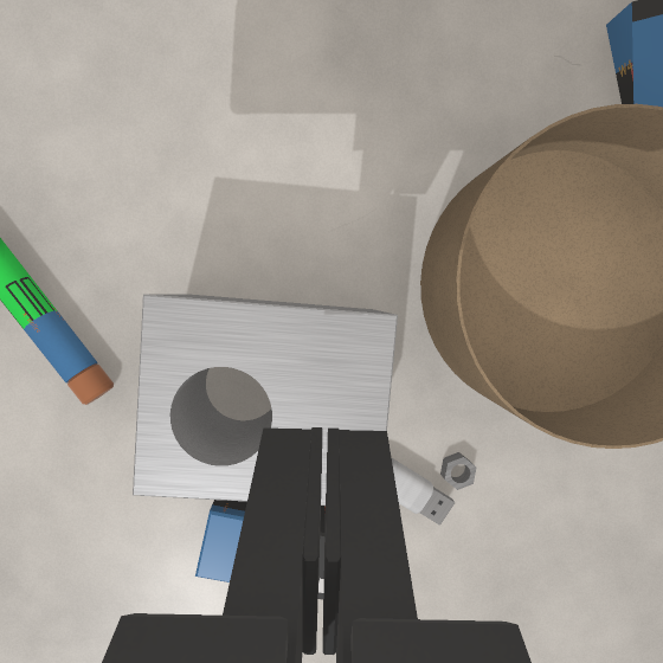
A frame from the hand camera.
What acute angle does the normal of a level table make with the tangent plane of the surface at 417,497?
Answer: Around 90 deg.
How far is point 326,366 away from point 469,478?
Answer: Around 9.7 centimetres.
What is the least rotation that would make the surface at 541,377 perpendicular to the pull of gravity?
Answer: Around 0 deg.
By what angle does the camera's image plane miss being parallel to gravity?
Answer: Around 84 deg.
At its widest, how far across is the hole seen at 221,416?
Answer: Around 3.2 centimetres.
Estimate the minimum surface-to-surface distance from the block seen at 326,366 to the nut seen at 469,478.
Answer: Around 3.7 centimetres.
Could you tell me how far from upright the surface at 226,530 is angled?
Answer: Around 90 deg.
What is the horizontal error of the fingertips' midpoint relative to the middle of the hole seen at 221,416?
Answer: Around 3.0 centimetres.
